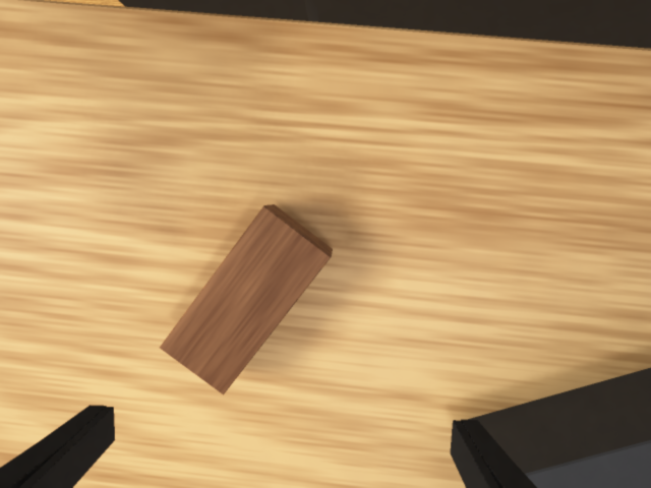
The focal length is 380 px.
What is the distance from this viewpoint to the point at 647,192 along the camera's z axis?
0.217m

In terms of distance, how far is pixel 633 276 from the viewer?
0.223 metres

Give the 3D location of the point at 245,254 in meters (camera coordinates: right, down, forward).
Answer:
(-0.042, 0.006, 0.199)

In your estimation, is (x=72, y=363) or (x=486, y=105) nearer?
(x=486, y=105)

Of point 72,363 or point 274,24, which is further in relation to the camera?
point 72,363

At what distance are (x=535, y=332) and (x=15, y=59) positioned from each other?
34.9cm

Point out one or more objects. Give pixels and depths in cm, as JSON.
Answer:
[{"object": "block", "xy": [246, 298], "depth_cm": 20.2}]

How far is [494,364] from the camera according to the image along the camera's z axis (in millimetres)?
233

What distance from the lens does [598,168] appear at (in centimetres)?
21.7

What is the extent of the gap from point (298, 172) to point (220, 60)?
0.254 feet

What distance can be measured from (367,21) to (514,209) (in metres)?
0.627

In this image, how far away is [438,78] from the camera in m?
0.214

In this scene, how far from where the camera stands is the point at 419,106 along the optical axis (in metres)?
0.217

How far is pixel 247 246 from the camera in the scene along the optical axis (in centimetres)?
19.9

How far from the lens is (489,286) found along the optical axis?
0.746 feet

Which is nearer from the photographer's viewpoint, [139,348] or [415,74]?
[415,74]

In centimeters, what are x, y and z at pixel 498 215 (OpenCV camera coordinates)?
(10.1, -1.7, 22.2)

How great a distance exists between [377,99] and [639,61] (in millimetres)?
144
